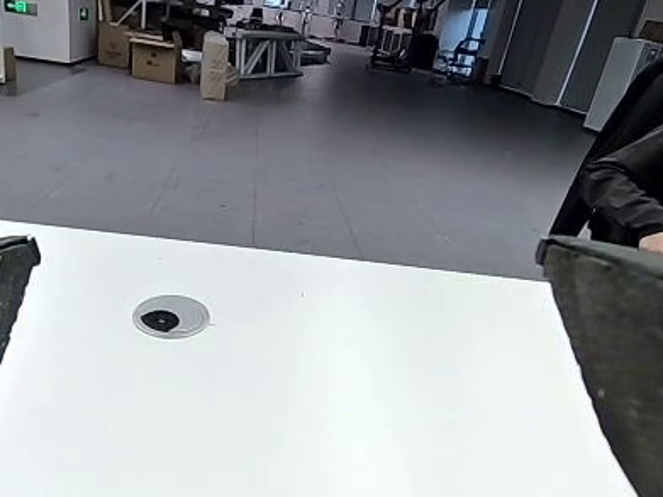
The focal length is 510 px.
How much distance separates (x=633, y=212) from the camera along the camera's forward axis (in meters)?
1.029

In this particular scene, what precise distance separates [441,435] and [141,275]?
0.890 feet

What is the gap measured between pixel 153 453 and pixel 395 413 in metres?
0.155

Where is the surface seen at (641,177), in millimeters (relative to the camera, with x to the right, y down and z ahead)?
(613, -144, 1072)

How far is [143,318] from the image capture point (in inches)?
15.26

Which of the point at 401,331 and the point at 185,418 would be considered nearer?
the point at 185,418

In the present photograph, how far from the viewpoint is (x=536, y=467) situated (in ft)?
1.091

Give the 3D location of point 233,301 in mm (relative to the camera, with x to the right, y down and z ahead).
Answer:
(-83, 44, 430)

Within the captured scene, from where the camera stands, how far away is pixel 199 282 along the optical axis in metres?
0.447

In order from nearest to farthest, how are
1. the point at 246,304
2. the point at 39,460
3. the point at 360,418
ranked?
the point at 39,460, the point at 360,418, the point at 246,304

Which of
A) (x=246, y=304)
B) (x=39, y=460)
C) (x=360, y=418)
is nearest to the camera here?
(x=39, y=460)

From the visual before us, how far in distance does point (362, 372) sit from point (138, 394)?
0.155m

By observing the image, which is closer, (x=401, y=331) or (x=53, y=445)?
(x=53, y=445)

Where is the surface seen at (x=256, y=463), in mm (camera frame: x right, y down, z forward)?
(-42, 120, 294)

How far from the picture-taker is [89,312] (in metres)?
0.381

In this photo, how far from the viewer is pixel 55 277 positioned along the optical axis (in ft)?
1.354

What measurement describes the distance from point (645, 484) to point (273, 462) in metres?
0.251

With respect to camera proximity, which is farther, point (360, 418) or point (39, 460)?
point (360, 418)

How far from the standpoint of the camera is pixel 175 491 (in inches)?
10.57

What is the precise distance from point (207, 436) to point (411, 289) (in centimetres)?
25.7

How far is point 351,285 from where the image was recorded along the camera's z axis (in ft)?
1.599

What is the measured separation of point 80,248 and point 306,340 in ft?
0.757

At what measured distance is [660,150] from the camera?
3.448 feet
